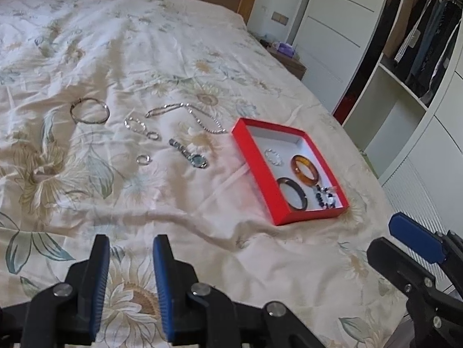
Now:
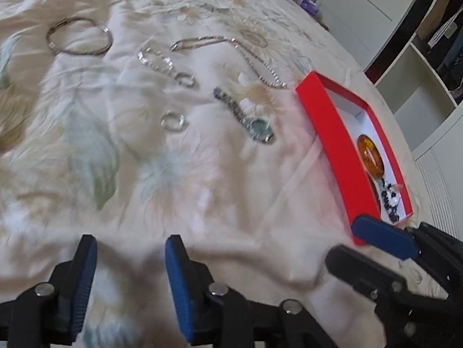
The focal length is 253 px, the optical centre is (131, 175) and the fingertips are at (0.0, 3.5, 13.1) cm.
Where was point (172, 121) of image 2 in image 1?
[143, 159]
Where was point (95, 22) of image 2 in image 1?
[98, 100]
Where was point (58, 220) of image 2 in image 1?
[85, 202]
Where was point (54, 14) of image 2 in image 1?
[73, 96]
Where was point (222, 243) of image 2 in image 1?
[163, 211]
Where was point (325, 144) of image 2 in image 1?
[250, 166]
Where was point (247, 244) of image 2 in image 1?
[179, 213]
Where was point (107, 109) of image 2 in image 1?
[107, 154]
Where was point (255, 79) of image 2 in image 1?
[199, 130]
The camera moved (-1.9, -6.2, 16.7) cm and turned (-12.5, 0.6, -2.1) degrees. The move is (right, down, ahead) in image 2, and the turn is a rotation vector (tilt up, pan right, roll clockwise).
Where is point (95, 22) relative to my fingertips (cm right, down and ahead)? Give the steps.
In image 1: (98, 100)
Lens distortion: too large to triangulate
Depth by eye ~ 25.5 cm
Right of the camera ~ -4.3 cm
Down from the camera ~ -18.0 cm
From the fingertips = (right, down, depth) - fingertips = (-4.3, -18.0, 25.5) - (0.0, 3.5, 13.1) = (-4.3, -21.5, 12.4) cm
Would the fingertips close on that exact spot? no
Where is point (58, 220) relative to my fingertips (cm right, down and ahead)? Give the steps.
In image 1: (85, 202)
Lens distortion: small
Without the rotation = (85, 202) rotated by (12.5, -0.6, 2.1) degrees = (82, 145)
Shift in y = 145 - 220 = -75 px
Pixels from centre = 145 - 175 = -30 px
Depth = (focal length * move down - pixels from centre * move ahead) / shift = (253 * (-6.2) - (-30) * 16.7) / (-75) = (-1568.6 - (-501)) / (-75) = -1067.6 / (-75) = 14.2 cm
Right of the camera ~ -4.3 cm
Down from the camera ~ 2.7 cm
From the fingertips = (right, down, depth) - fingertips = (-4.3, 2.7, 14.2) - (0.0, 3.5, 13.1) = (-4.3, -0.8, 1.1) cm
Would the fingertips close on that exact spot? maybe
